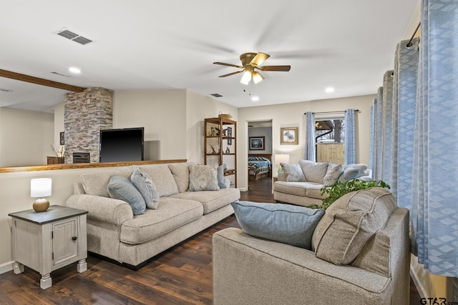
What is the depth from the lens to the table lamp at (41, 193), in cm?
226.8
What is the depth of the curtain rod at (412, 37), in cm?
193.5
